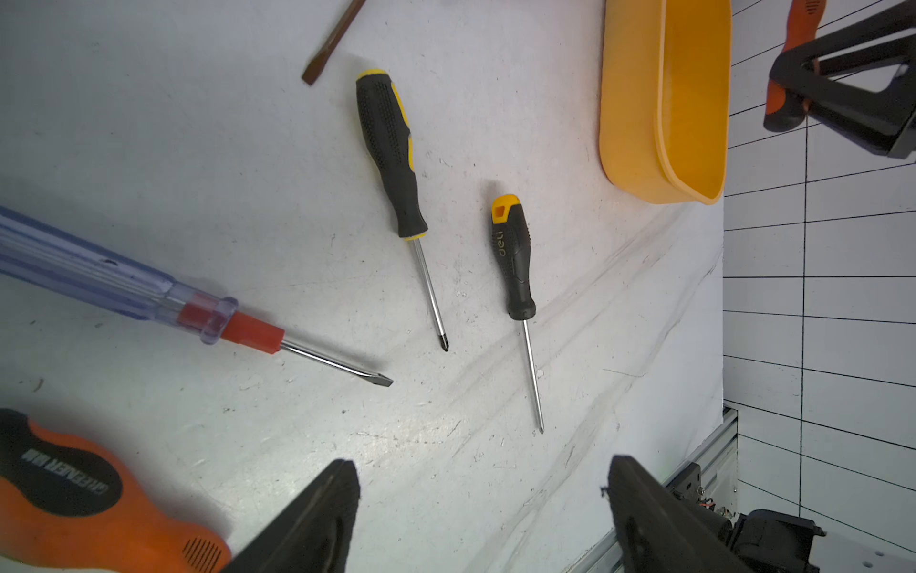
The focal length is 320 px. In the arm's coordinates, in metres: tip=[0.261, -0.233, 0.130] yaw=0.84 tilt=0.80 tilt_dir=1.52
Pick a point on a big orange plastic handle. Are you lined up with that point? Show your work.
Big orange plastic handle: pixel (116, 538)
Going straight down, the gripper lands at: (348, 381)
Error right in the image: about -0.086 m
Error up in the image: about -0.033 m
Image right, in the arm's axes = (cos(yaw), sin(yaw)) = (cos(0.84), sin(0.84)) = (0.667, 0.745)
Image up, in the arm's axes = (-sin(yaw), cos(yaw)) = (-0.745, 0.667)
Move = error right * image right + error up * image up = -0.086 * (0.667, 0.745) + (-0.033) * (-0.745, 0.667) = (-0.033, -0.086) m
Target = tip + move = (0.261, -0.233) + (-0.033, -0.086) = (0.228, -0.319) m
Distance to move = sqrt((-0.033)^2 + (-0.086)^2) = 0.092 m
Lined up (within 0.02 m)? 0.092 >= 0.02, so no
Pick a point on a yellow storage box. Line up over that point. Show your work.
Yellow storage box: pixel (682, 86)
Going straight down, the gripper lands at: (348, 381)
Error right in the image: about 0.343 m
Error up in the image: about 0.255 m
Image right, in the arm's axes = (cos(yaw), sin(yaw)) = (cos(0.84), sin(0.84)) = (0.667, 0.745)
Image up, in the arm's axes = (-sin(yaw), cos(yaw)) = (-0.745, 0.667)
Move = error right * image right + error up * image up = 0.343 * (0.667, 0.745) + 0.255 * (-0.745, 0.667) = (0.039, 0.426) m
Target = tip + move = (0.261, -0.233) + (0.039, 0.426) = (0.300, 0.193) m
Distance to move = sqrt(0.039^2 + 0.426^2) = 0.428 m
Lined up before moving (within 0.02 m)? 0.428 >= 0.02, so no
